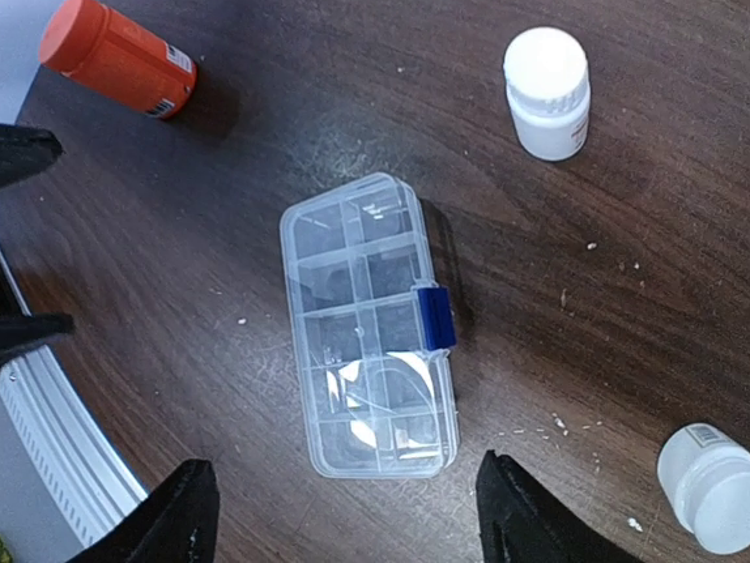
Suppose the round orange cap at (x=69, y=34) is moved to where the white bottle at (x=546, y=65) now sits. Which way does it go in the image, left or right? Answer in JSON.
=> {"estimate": "right"}
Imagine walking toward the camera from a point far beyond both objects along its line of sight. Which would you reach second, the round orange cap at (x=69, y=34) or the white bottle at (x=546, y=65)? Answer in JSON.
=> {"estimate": "the white bottle"}
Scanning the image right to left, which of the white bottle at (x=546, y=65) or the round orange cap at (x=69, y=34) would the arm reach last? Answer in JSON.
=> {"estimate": "the round orange cap"}
